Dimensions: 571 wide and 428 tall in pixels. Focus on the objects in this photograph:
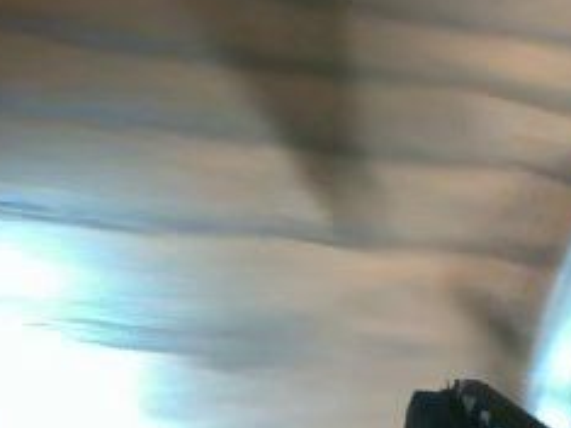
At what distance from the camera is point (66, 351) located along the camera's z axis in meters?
0.11

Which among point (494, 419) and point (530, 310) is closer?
point (494, 419)

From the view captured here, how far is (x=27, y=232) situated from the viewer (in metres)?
0.10

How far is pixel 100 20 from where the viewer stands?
94mm

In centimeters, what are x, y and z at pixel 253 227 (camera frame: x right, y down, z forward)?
(-0.5, 0.2, 11.6)

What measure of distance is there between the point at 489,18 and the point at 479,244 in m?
0.04

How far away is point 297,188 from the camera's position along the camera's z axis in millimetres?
116

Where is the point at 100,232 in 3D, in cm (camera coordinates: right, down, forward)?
(-2.5, 0.2, 10.6)

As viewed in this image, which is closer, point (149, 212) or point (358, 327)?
point (149, 212)

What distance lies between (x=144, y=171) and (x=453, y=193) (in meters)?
0.05

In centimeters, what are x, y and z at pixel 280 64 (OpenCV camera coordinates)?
(-0.1, -2.0, 10.7)

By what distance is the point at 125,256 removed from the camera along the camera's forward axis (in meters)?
0.11

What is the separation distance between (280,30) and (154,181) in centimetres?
2.6

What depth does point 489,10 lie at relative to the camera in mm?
118

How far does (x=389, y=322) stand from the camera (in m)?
0.14

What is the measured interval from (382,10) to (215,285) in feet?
0.15

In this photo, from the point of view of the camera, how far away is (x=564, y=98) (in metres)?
0.13

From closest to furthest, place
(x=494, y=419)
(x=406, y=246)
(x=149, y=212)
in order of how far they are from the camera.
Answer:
(x=494, y=419), (x=149, y=212), (x=406, y=246)

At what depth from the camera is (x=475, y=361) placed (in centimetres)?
14.7

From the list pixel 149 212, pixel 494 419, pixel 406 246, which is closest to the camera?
pixel 494 419

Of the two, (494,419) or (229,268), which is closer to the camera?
(494,419)

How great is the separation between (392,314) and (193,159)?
46 mm
